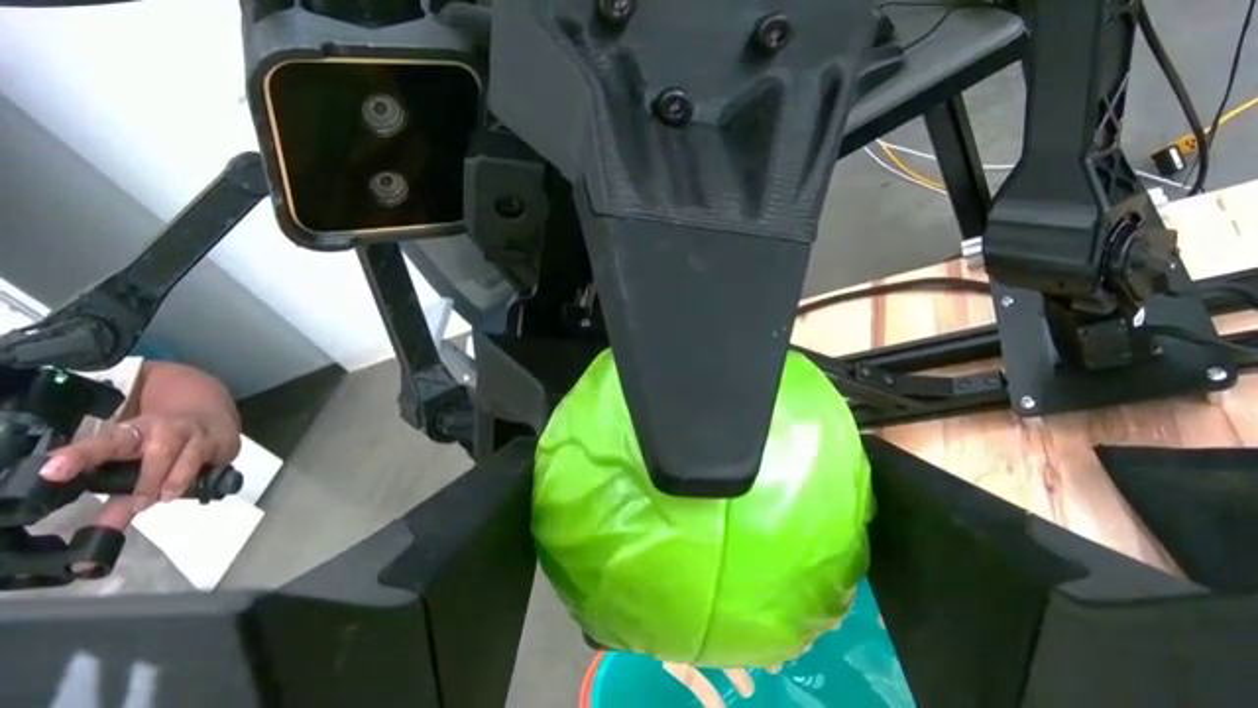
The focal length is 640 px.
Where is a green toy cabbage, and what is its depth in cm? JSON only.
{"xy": [700, 581], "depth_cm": 8.2}
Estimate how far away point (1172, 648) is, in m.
0.048
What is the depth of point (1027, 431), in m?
0.472
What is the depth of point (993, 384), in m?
0.489
